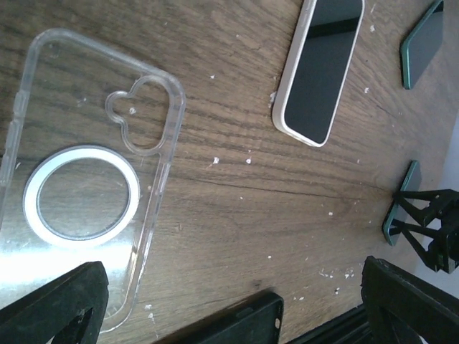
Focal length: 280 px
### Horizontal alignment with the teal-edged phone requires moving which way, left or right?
Right.

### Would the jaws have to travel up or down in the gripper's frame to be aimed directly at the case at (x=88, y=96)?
Up.

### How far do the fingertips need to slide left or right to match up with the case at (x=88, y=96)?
0.073 metres to the left.

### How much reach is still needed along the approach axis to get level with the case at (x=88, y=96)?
0.072 metres.

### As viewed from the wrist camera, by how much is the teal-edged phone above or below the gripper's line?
0.070 metres up.

